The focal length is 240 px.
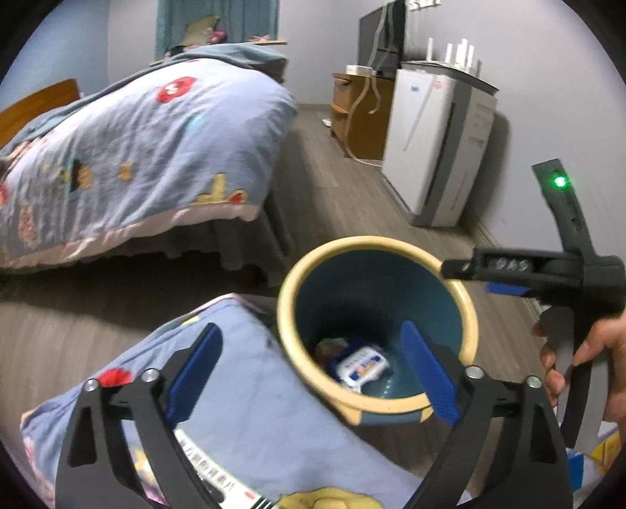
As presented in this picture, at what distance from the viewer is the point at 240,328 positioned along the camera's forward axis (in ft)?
0.912

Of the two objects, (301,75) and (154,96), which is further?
(301,75)

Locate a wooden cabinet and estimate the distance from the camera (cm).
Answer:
[360, 113], 109.8 cm

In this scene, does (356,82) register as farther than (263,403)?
Yes

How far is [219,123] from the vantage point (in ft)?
0.874

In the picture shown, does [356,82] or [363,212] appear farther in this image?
[356,82]

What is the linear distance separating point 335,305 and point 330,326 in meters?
0.061

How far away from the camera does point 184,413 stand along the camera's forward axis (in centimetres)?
6.3

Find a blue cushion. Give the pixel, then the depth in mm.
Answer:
(250, 411), 210 mm

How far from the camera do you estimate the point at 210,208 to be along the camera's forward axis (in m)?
0.283

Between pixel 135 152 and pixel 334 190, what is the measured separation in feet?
2.689

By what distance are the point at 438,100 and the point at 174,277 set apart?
3.150 feet

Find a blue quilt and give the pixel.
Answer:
(137, 148)

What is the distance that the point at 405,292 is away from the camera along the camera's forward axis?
0.396 meters

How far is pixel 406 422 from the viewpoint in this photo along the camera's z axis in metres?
0.187

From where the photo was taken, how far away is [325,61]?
2034 millimetres

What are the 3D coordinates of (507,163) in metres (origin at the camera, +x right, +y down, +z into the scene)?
(0.679, -0.333, 0.587)

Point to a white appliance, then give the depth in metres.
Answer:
[438,141], 0.623 metres

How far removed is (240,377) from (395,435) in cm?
35.7

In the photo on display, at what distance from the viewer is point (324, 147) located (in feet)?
4.638

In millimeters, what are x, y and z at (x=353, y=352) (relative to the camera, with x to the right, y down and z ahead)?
(80, 186, 452)
